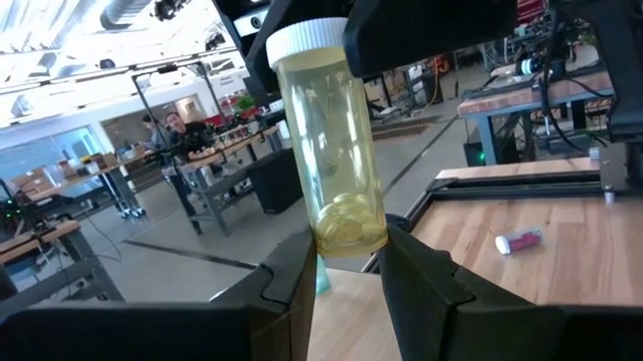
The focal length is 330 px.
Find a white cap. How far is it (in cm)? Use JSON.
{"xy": [311, 34], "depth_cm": 8.5}
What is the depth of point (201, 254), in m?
3.222
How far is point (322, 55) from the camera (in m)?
0.088
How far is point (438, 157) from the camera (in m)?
3.479
